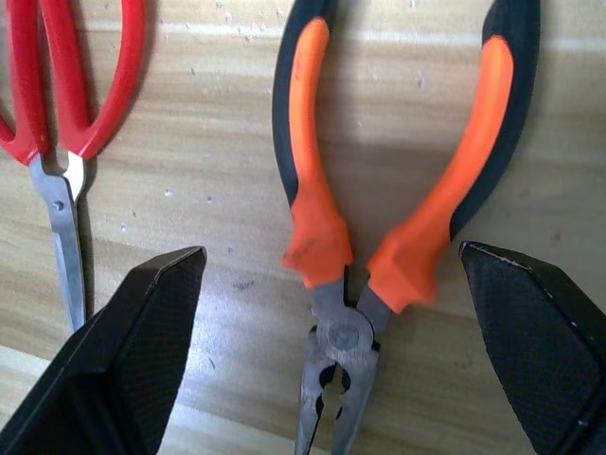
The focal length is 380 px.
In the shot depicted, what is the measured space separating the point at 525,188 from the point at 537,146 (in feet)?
0.038

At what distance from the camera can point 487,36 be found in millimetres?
95

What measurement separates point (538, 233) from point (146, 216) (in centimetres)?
13.2

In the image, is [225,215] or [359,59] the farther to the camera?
[225,215]

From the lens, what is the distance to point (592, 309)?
0.065 meters

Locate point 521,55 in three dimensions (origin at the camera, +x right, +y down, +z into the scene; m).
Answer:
(0.055, -0.042, 0.091)

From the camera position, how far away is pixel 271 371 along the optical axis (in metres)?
0.136

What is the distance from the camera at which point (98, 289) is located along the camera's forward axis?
0.153m

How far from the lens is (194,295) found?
0.306ft

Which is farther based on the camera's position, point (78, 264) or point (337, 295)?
point (78, 264)

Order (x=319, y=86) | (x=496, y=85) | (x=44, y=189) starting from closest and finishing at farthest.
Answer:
1. (x=496, y=85)
2. (x=319, y=86)
3. (x=44, y=189)

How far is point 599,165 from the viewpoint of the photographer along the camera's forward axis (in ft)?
0.322

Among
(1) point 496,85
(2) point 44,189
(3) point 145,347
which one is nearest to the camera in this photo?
(3) point 145,347

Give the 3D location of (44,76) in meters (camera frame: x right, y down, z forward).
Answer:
(-0.100, -0.059, 0.145)

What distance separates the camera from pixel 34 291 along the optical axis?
166 mm

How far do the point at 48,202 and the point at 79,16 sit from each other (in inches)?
2.85

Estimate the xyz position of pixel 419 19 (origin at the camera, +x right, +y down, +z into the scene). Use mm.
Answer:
(35, -60, 106)

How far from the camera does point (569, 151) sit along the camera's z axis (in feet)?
0.326

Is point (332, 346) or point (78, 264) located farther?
point (78, 264)

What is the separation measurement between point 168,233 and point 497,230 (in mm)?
112

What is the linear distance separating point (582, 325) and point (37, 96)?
0.183 m

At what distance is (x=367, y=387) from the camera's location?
0.356ft
